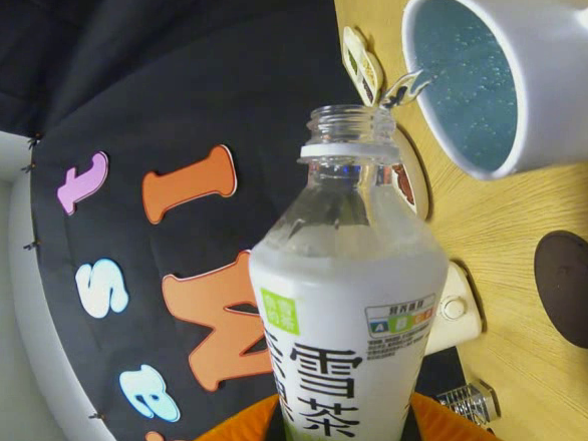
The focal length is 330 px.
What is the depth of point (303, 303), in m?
0.08
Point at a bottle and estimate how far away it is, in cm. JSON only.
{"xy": [344, 305], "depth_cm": 7.6}
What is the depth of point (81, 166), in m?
0.83
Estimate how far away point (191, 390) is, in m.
0.76
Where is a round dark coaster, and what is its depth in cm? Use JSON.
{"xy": [576, 289], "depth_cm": 18.8}
